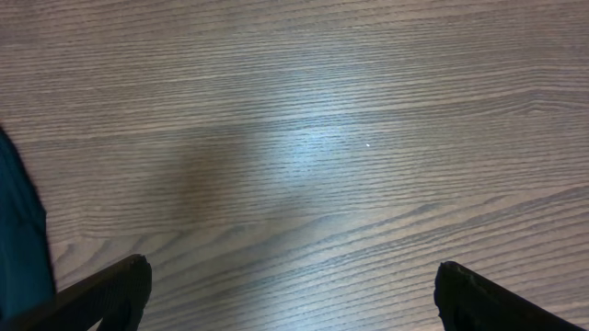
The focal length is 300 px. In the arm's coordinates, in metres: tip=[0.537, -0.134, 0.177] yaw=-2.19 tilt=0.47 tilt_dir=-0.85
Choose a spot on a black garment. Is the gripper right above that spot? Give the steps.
Black garment: at (28, 289)
Spot straight below the gripper: (271, 201)
Gap right in the picture ≈ -0.204 m
Gap up in the picture ≈ -0.073 m
Picture right, in the arm's axes = (cos(yaw), sin(yaw)) = (cos(-2.19), sin(-2.19)) = (-0.580, -0.814)
Picture up, in the arm's axes = (-sin(yaw), cos(yaw)) = (0.814, -0.580)
Move = gap right × picture right + gap up × picture up = -0.204 × (-0.580, -0.814) + (-0.073) × (0.814, -0.580) = (0.059, 0.208) m
Goal = tip + move = (0.537, -0.134) + (0.059, 0.208) = (0.596, 0.074) m
Distance to move = √(0.059² + 0.208²) = 0.216 m
Lined up (within 0.02 m)? 0.216 ≥ 0.02, so no
